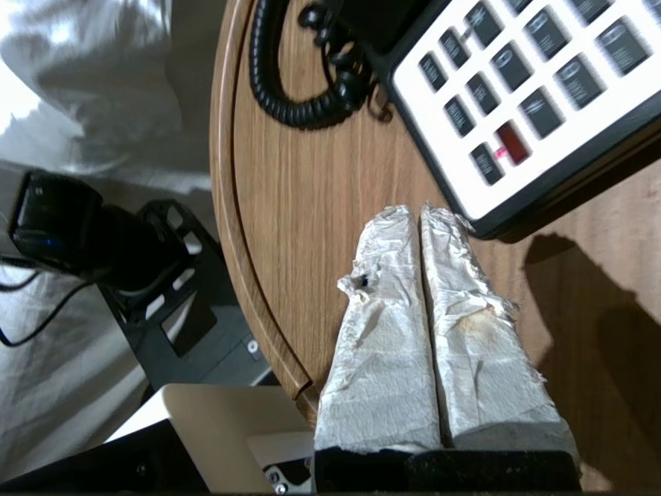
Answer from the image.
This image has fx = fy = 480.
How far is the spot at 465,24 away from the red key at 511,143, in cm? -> 4.9
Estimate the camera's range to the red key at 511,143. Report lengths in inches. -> 6.5
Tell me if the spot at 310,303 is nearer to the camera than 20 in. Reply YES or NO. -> YES
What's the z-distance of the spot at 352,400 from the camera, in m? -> 0.073
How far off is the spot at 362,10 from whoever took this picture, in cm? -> 18.6
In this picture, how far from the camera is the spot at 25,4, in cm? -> 44.2
